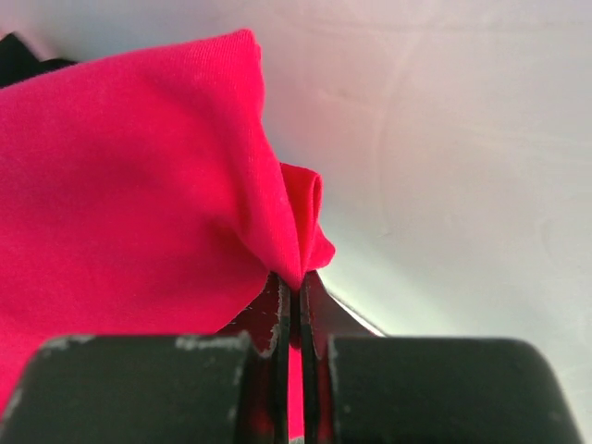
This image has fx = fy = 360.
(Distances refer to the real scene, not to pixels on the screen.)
- d(point (195, 190), point (459, 340)): 138 millimeters
- larger camera distance the crimson red soft cloth t-shirt at (140, 185) or point (339, 341): the crimson red soft cloth t-shirt at (140, 185)
- closer: point (459, 340) or point (157, 227): point (459, 340)
- closer to viewer point (503, 195) vs point (360, 166): point (503, 195)
- point (195, 190) z distance from camera: 156 millimeters
- depth to point (456, 227): 171 millimeters
- Euclidean point (360, 166)–the crimson red soft cloth t-shirt at (140, 185): 100 millimeters
